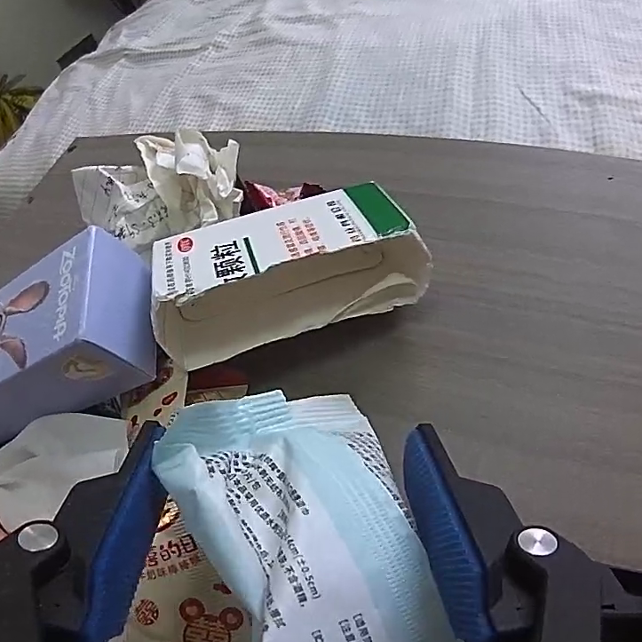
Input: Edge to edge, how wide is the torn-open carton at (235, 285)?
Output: approx. 4.1 cm
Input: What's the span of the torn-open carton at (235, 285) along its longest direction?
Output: approx. 8.0 cm
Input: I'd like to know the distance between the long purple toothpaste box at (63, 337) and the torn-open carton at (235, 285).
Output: approx. 5.1 cm
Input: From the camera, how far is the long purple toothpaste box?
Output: approx. 14.3 cm
